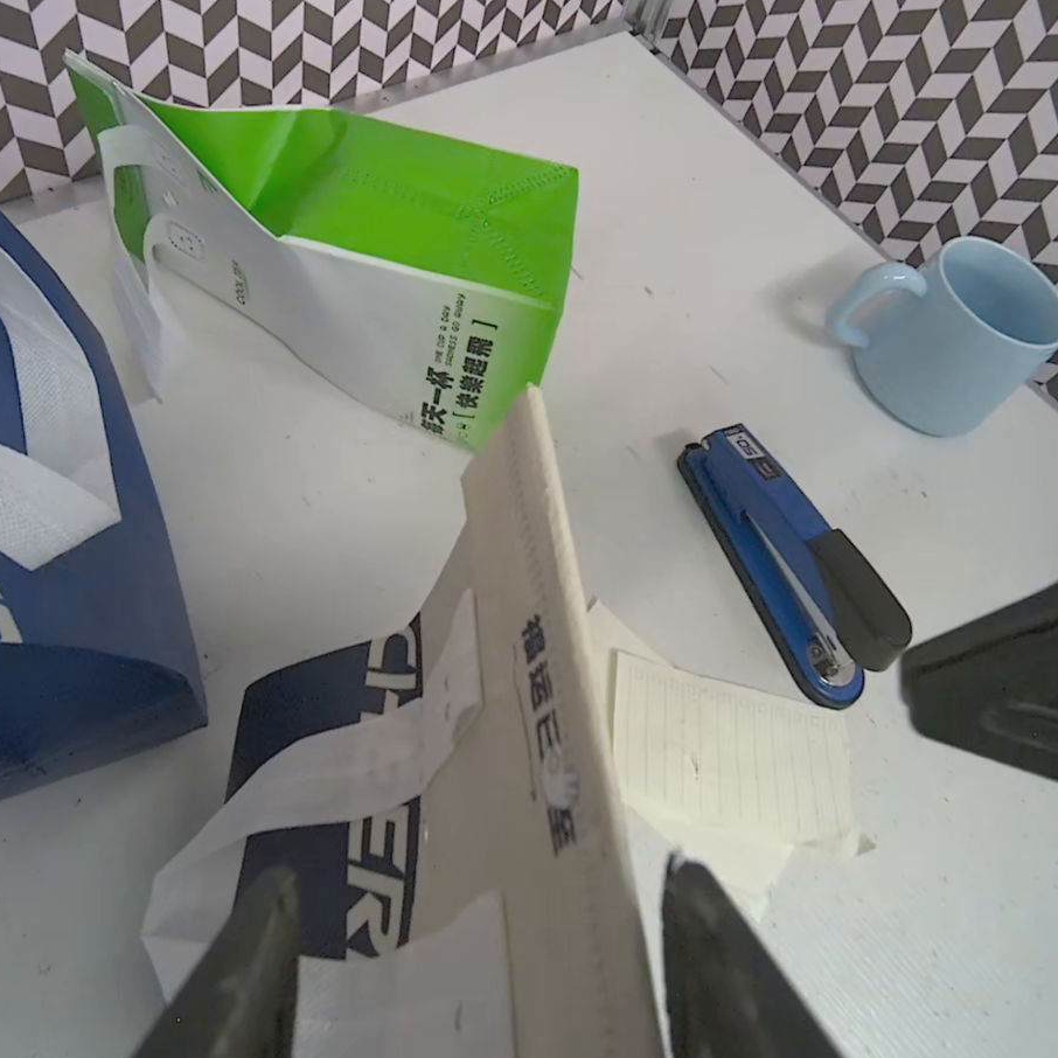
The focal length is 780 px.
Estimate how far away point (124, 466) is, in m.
0.311
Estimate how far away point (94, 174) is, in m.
0.516
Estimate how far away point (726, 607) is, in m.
0.441
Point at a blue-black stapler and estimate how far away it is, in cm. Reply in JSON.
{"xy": [839, 628], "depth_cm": 39.6}
